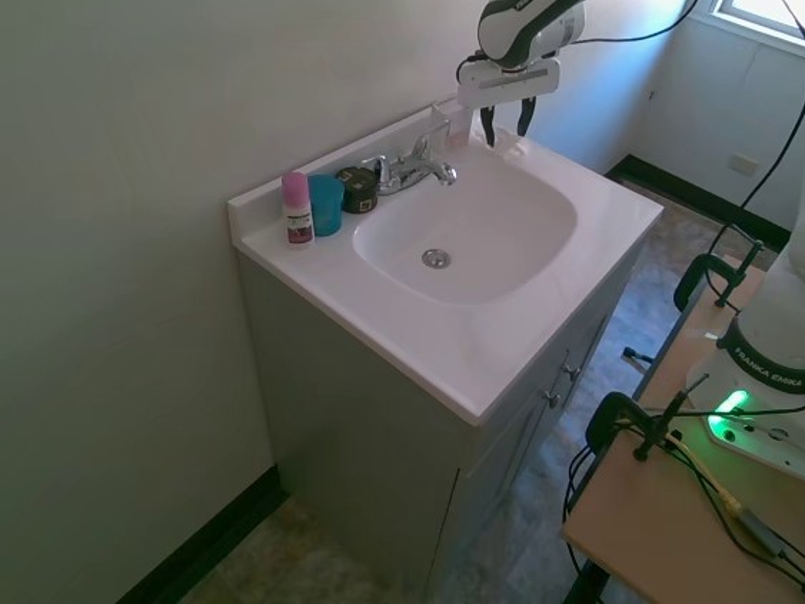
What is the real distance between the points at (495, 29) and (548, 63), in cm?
22.9
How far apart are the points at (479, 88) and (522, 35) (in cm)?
21.7
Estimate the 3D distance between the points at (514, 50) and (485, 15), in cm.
7.1
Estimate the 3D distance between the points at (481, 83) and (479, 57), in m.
0.04
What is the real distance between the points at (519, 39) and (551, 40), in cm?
7.4
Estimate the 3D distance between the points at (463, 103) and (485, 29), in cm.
19.6
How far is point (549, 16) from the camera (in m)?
0.77
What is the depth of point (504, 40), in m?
0.83
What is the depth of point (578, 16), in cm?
87.3
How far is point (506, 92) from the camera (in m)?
1.04
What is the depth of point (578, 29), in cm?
88.7
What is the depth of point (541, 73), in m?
1.05
